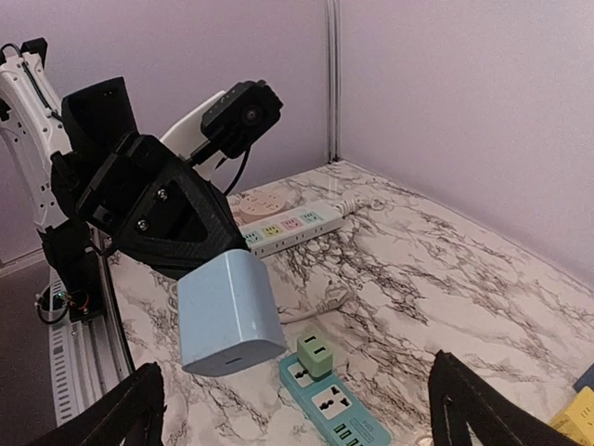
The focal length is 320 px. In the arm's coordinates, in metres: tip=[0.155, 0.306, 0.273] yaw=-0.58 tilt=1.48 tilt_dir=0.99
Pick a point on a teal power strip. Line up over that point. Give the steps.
Teal power strip: pixel (341, 418)
Going straight down, the gripper lands: below the picture
Gap right in the picture ≈ 0.043 m
Gap up in the picture ≈ 0.086 m
Picture right, in the arm's axes = (cos(yaw), sin(yaw)) = (cos(-0.58), sin(-0.58)) = (0.836, -0.548)
Picture up, in the arm's axes = (-sin(yaw), cos(yaw)) = (0.548, 0.836)
Move = gap right × picture right + gap up × picture up = 0.043 × (0.836, -0.548) + 0.086 × (0.548, 0.836) = (0.083, 0.048) m
Target = tip + move = (0.155, 0.306) + (0.083, 0.048) = (0.238, 0.354) m
Distance to move = √(0.083² + 0.048²) = 0.096 m
Already lined up (within 0.02 m)? 0.096 ≥ 0.02, so no
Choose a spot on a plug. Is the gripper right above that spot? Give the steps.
Plug: pixel (314, 352)
Going straight down, the gripper lands: below the picture
Gap right in the picture ≈ 0.017 m
Gap up in the picture ≈ 0.145 m
Picture right, in the arm's axes = (cos(yaw), sin(yaw)) = (cos(-0.58), sin(-0.58)) = (0.836, -0.548)
Picture up, in the arm's axes = (-sin(yaw), cos(yaw)) = (0.548, 0.836)
Move = gap right × picture right + gap up × picture up = 0.017 × (0.836, -0.548) + 0.145 × (0.548, 0.836) = (0.094, 0.112) m
Target = tip + move = (0.155, 0.306) + (0.094, 0.112) = (0.249, 0.418) m
Distance to move = √(0.094² + 0.112²) = 0.146 m
Lined up (within 0.02 m)? 0.146 ≥ 0.02, so no
